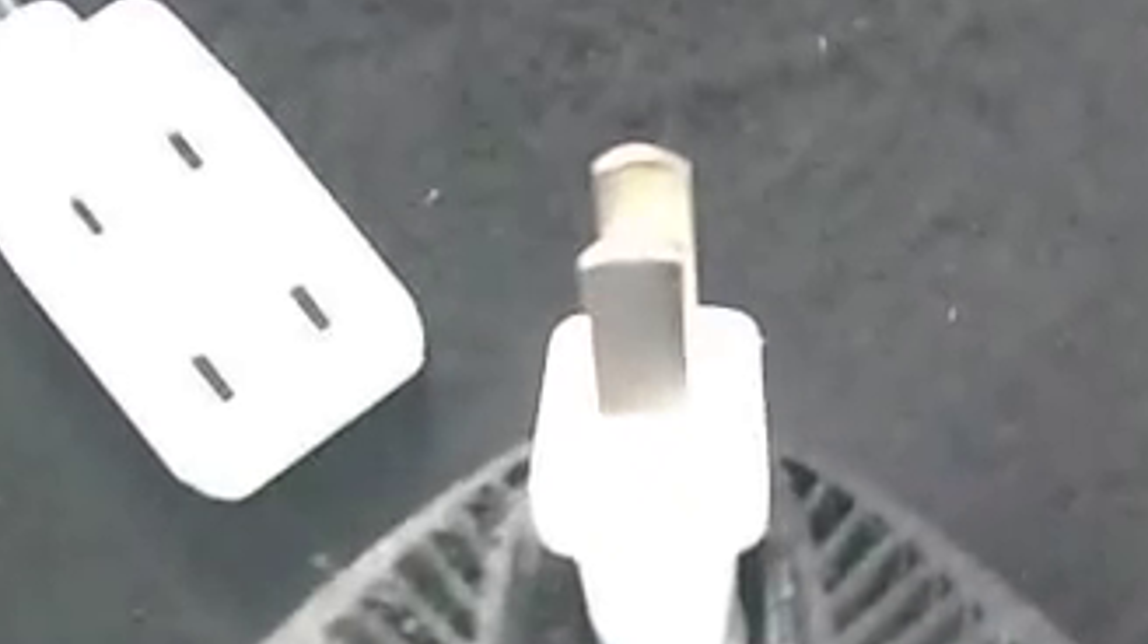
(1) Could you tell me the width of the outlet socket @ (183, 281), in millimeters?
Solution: Roughly 31 millimeters.
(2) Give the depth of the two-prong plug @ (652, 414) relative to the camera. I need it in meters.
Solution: Roughly 0.114 meters from the viewpoint.
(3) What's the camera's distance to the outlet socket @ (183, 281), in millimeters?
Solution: About 170 millimeters.
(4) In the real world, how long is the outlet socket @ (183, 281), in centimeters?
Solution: I'd say 5.9 centimeters.
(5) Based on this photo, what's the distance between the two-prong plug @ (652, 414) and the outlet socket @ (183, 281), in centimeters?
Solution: Roughly 7.9 centimeters.
